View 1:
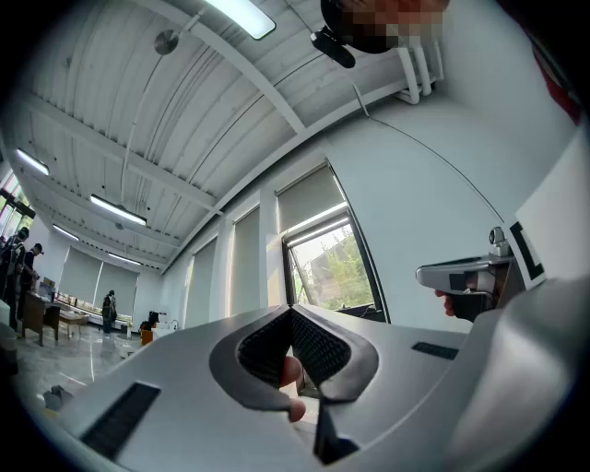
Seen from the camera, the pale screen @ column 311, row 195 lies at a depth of 1.38 meters.
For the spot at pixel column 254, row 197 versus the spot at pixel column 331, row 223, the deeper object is the spot at pixel column 254, row 197.
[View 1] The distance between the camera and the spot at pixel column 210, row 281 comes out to 2.02 meters.
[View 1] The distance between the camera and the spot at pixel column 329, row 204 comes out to 1.20 meters.
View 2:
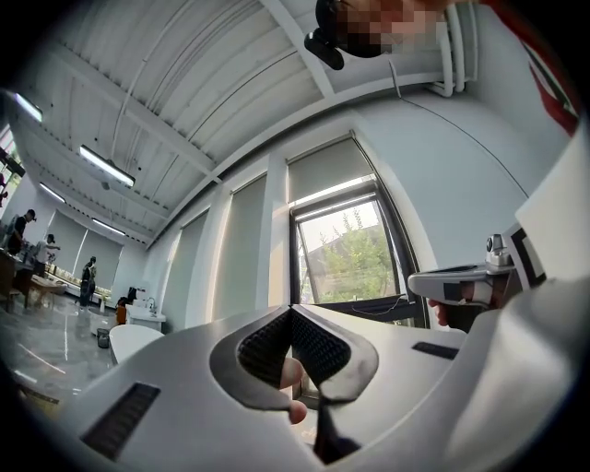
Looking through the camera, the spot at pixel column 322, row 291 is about 1.10 meters away.
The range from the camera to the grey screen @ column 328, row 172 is 1.09 meters.
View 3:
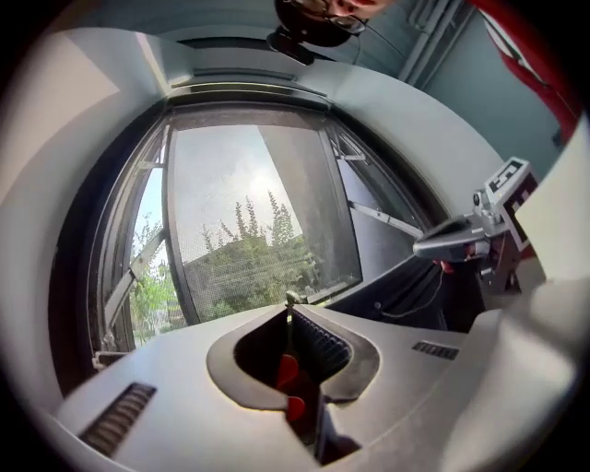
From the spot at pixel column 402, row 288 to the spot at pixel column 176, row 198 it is 0.61 meters.
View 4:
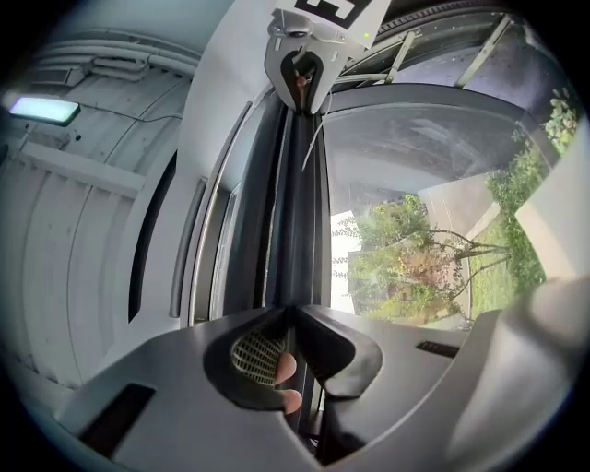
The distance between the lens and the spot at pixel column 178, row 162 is 0.56 meters.
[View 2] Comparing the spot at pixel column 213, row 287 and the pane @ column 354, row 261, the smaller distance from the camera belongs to the pane @ column 354, row 261.
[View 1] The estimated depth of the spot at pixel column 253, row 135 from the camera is 1.34 meters.
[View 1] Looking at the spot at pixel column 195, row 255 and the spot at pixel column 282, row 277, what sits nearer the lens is the spot at pixel column 282, row 277.
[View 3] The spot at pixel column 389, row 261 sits 0.49 meters from the camera.
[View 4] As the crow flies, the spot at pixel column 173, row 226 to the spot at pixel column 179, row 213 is 0.08 meters.
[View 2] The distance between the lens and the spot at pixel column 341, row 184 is 0.98 meters.
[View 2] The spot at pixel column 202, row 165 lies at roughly 1.50 meters from the camera.
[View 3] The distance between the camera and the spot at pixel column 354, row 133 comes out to 0.44 meters.
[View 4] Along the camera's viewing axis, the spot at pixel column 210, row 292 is 0.64 meters out.
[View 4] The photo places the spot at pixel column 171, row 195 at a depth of 0.60 meters.
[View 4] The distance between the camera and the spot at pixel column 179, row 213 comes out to 0.61 meters.
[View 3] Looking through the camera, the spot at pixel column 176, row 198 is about 0.36 meters away.
